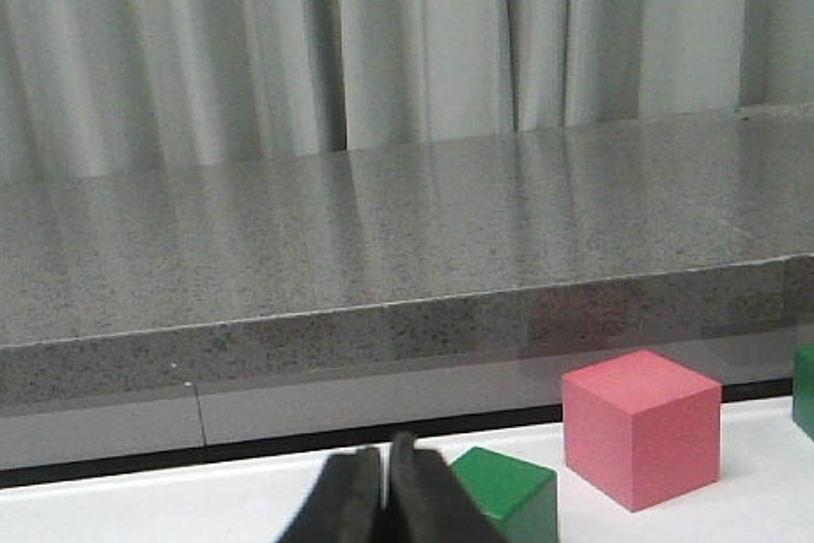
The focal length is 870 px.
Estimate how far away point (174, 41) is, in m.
1.102
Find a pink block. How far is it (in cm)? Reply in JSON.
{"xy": [641, 414], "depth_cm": 44.9}
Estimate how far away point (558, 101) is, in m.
1.145
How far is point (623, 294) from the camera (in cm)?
53.6
